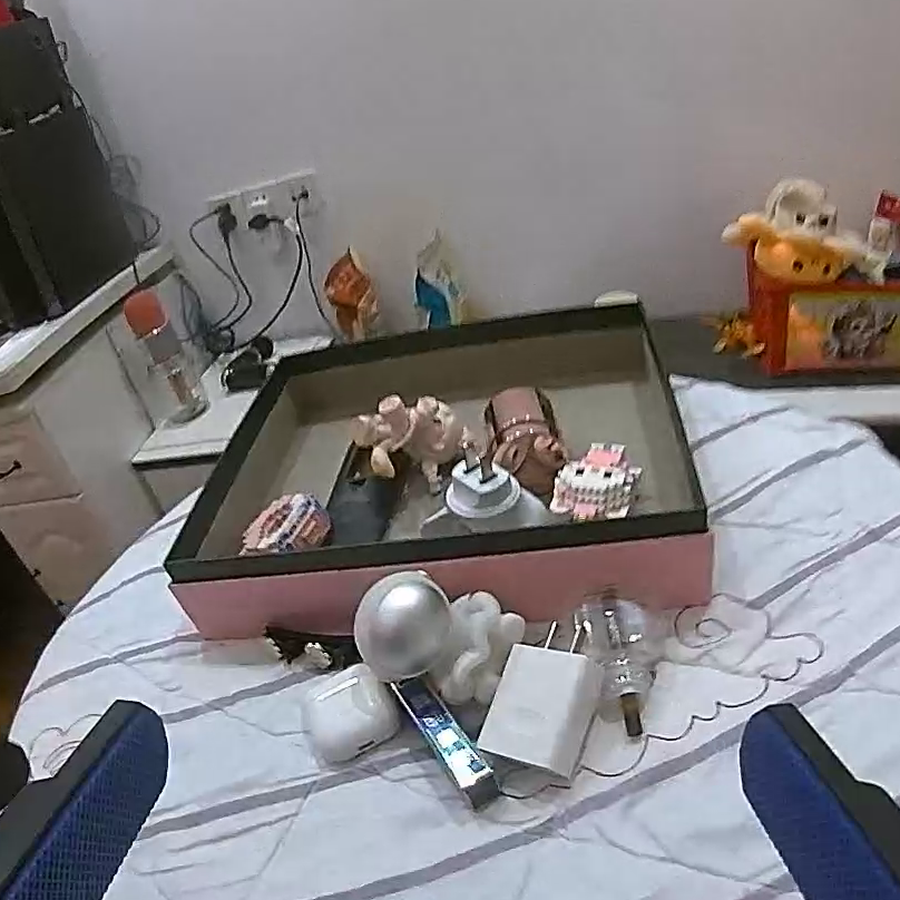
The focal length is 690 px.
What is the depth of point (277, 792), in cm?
29.1
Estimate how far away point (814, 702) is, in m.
0.261
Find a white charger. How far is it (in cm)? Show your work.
Location: (538, 707)
Edge pixels: (523, 763), (563, 650)
Size in pixels = √((563 − 523)² + (763 − 650)²) = 120 px
True size ≈ 5.0 cm
Distance = focal length × true size / size in pixels = 690 × 5.0 / 120 = 28.8 cm
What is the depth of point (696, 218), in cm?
110.2
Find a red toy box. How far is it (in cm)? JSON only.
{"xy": [852, 320], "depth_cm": 91.7}
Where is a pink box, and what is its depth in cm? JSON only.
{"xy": [462, 581], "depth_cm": 32.7}
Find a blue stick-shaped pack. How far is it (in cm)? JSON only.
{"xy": [444, 736], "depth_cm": 28.2}
